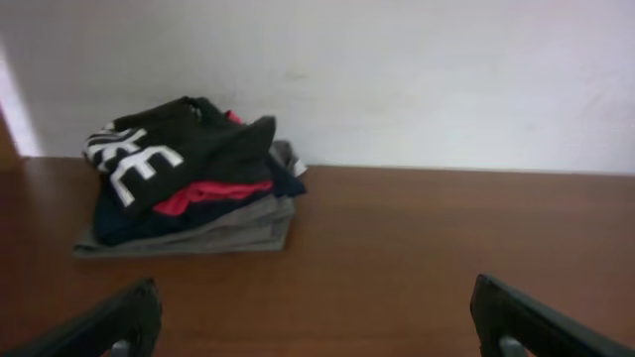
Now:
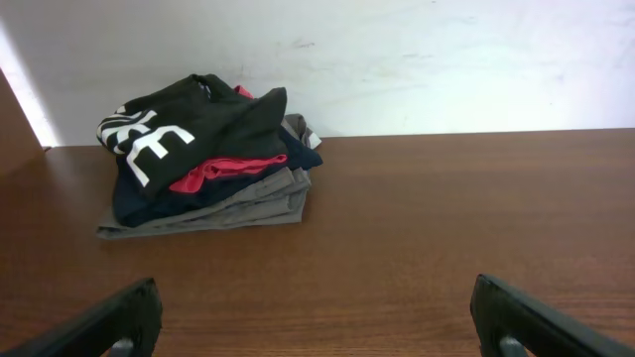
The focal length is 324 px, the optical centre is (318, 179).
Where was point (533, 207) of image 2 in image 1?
[505, 246]
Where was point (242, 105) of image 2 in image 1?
[231, 131]
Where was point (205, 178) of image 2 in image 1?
[190, 201]
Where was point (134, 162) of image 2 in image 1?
[119, 180]
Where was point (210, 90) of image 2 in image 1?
[201, 113]
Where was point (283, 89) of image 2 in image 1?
[273, 118]
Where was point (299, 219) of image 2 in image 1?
[280, 247]
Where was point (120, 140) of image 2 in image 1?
[106, 157]
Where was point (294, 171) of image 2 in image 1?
[278, 198]
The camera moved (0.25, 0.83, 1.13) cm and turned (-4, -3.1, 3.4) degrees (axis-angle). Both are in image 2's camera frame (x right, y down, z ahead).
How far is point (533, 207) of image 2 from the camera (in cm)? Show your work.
Same point in image 1: (505, 246)
Lens distortion: small
Without the rotation = (505, 246) rotated by (4, 3.1, -3.4) degrees = (530, 213)
Parallax in y = 213 − 207 = 6 px, too small to triangulate
Depth ≈ 41.3 cm
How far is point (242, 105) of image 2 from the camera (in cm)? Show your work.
Same point in image 1: (231, 131)
Lens distortion: small
Without the rotation = (231, 131) rotated by (4, 3.1, -3.4) degrees = (245, 113)
Parallax in y = 113 − 105 = 8 px, too small to triangulate
Depth ≈ 41.2 cm
